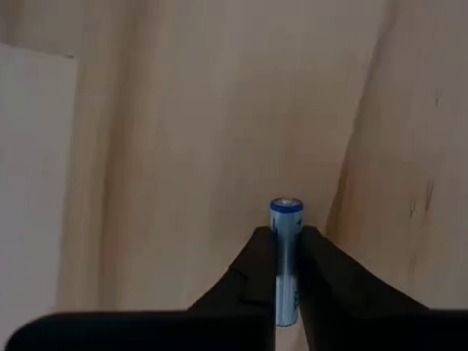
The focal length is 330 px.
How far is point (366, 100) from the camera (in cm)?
10.3
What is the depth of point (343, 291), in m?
0.064
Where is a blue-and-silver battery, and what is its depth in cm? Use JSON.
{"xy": [286, 207], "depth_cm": 9.9}
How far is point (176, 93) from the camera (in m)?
0.105
